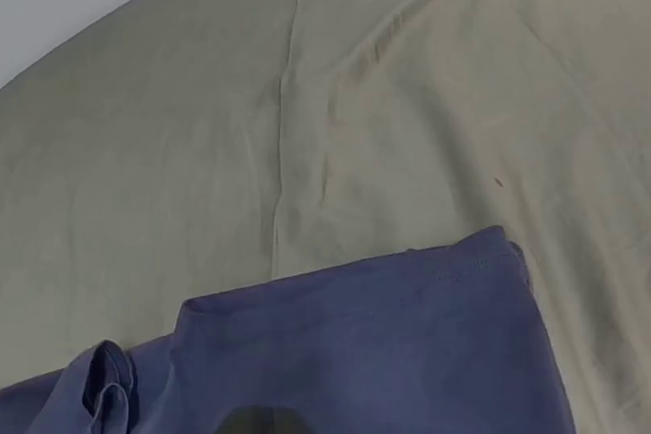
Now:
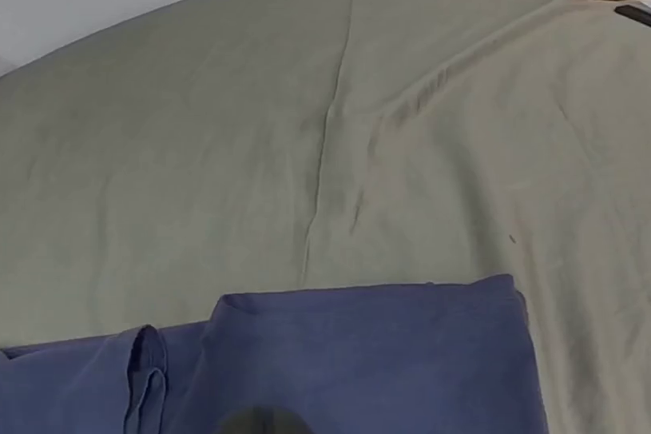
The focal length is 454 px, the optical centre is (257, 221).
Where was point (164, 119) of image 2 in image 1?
[123, 123]
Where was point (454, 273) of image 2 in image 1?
[438, 234]
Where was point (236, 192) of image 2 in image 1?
[197, 185]
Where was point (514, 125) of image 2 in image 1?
[482, 57]
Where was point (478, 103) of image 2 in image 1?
[441, 41]
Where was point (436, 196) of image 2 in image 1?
[408, 149]
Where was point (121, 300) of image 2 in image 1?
[95, 319]
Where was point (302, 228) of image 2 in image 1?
[268, 211]
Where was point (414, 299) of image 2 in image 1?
[392, 272]
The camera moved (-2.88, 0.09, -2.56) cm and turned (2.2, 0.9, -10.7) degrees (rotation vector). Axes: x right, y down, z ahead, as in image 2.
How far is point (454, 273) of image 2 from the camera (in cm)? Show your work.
Same point in image 1: (438, 234)
Lens distortion: too large to triangulate
Estimated depth ≈ 25.3 cm
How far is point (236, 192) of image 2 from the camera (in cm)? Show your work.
Same point in image 1: (197, 185)
Lens distortion: small
Without the rotation = (197, 185) rotated by (-2.2, -0.9, 10.7) degrees = (196, 191)
Shift in x = 196 − 236 = -40 px
Pixels from centre = 196 − 257 = -61 px
Depth = (focal length × move right − pixels from centre × move ahead) / shift = (454 × (-2.88) − (-61) × (-2.56)) / (-40) = (-1307.52 − 156.16) / (-40) = -1463.68 / (-40) = 36.6 cm
